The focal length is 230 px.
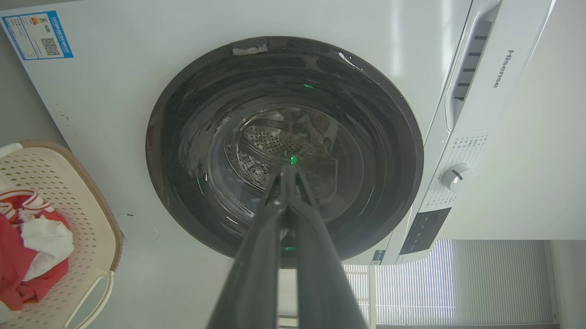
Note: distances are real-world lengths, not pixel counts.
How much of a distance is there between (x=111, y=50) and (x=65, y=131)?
233 millimetres

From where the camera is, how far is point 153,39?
1.090 ft

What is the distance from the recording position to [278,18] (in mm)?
305

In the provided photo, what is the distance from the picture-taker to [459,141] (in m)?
0.421

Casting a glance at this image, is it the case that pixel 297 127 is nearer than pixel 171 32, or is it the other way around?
pixel 171 32

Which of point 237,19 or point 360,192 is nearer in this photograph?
point 237,19

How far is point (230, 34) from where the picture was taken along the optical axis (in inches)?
12.54

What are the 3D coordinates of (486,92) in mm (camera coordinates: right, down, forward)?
(325, -109, 365)

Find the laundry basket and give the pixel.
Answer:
(87, 228)

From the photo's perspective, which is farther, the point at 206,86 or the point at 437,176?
the point at 437,176

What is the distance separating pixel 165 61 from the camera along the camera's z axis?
347 millimetres

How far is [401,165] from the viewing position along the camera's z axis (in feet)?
1.285

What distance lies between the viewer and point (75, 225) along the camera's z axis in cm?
42.7

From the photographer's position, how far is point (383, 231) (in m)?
0.467

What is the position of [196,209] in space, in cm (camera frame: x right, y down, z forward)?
(-20.7, 11.4, 48.3)

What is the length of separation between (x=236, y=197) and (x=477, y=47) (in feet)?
1.694

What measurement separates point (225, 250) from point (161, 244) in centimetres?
22.5

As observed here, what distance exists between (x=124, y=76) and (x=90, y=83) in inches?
2.88
